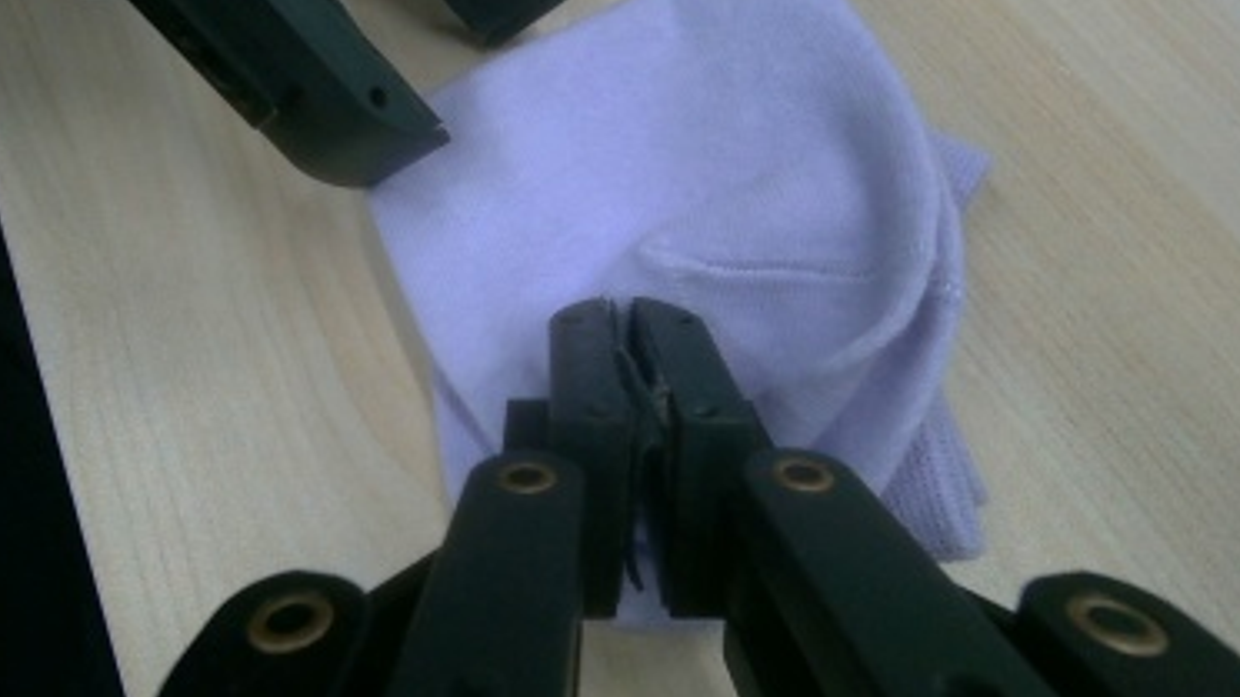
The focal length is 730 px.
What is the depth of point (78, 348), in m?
0.131
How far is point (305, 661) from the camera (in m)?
0.049
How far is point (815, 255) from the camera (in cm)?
9.4
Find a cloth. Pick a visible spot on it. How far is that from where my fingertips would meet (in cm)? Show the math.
Where the fingertips would meet: pixel (609, 352), depth ~ 11.2 cm
Cloth: pixel (715, 161), depth ~ 10.4 cm
Forward = object depth - fingertip depth = 10.4 - 11.2 = -0.8 cm
Right of the fingertips ~ 1.4 cm
Down from the fingertips ~ -2.8 cm
Total distance = sqrt(forward**2 + right**2 + down**2) = sqrt((-0.8)**2 + 1.4**2 + (-2.8)**2) = 3.2 cm
